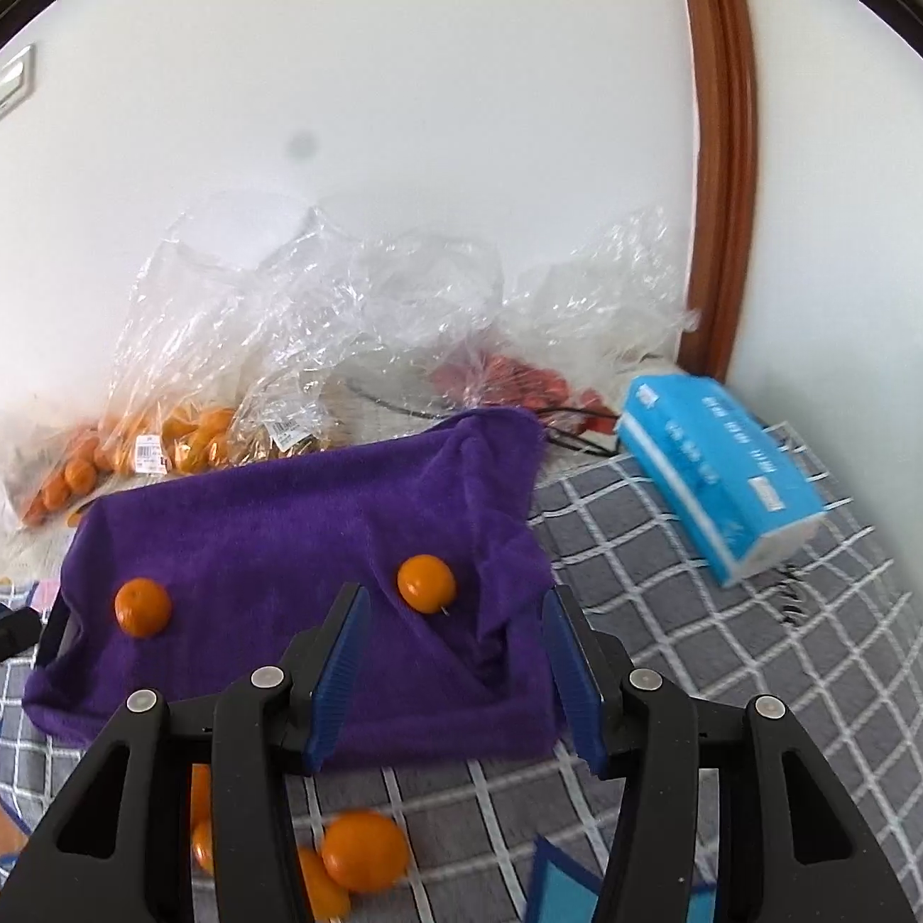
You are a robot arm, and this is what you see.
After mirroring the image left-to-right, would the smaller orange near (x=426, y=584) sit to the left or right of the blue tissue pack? right
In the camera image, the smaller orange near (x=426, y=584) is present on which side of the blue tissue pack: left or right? left
